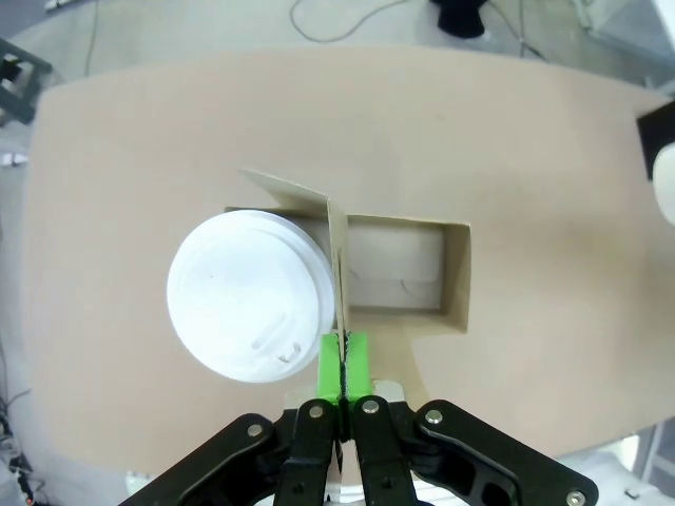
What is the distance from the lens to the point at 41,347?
1.474 ft

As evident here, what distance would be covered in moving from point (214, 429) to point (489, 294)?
401mm

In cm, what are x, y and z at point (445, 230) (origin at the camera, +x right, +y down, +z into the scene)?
(13.5, -3.5, 46.3)

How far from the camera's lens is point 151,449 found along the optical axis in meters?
0.448

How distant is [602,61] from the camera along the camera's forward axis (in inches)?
52.82

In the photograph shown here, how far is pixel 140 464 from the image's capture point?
1.466 feet

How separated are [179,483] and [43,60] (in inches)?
86.25

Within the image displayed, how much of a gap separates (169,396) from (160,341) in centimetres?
7.7

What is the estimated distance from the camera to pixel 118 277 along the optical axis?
457 mm

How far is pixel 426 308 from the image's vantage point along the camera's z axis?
463 millimetres

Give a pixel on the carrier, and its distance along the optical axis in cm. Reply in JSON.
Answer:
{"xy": [456, 286], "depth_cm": 42.8}

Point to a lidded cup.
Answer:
(245,296)

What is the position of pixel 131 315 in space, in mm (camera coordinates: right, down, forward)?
(-275, 76, 456)

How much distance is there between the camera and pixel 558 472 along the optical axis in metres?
0.071

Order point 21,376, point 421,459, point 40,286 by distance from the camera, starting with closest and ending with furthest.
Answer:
1. point 421,459
2. point 40,286
3. point 21,376

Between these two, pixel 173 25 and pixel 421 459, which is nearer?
pixel 421 459

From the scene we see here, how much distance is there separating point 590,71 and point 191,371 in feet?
6.251

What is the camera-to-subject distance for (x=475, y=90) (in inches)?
18.74

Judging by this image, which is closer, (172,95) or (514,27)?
(172,95)
